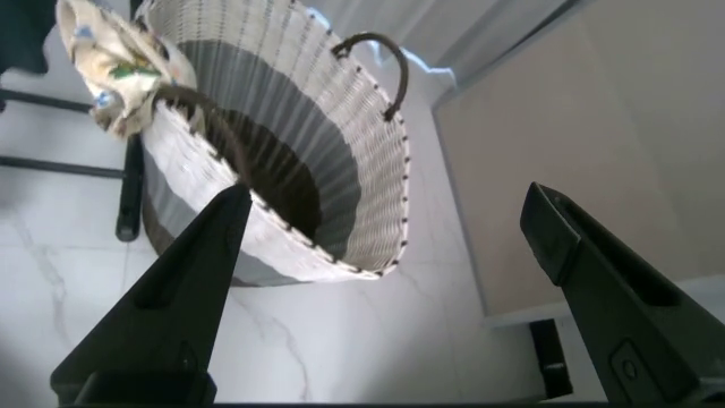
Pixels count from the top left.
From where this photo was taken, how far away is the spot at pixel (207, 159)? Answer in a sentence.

The camera is separated from the spot at pixel (207, 159) by 40.0 cm.

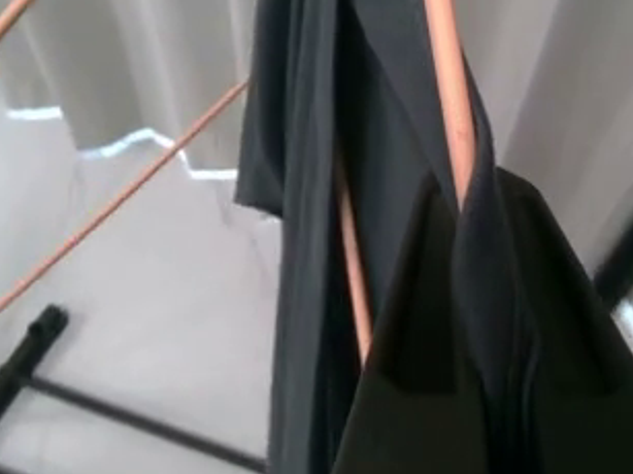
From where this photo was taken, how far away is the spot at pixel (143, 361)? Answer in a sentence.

The camera is separated from the spot at pixel (143, 361) by 121.4 cm.

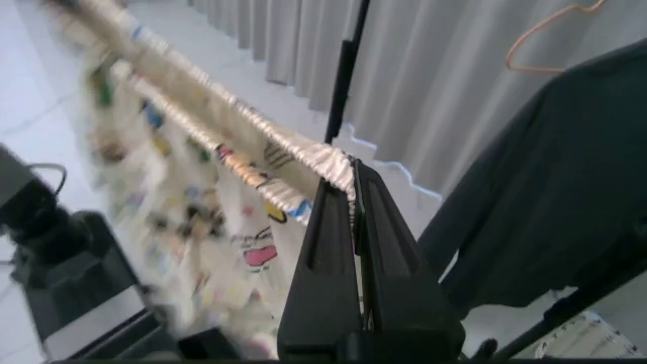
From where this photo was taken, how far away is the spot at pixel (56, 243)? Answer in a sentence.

The camera is separated from the spot at pixel (56, 243) by 47.4 cm.

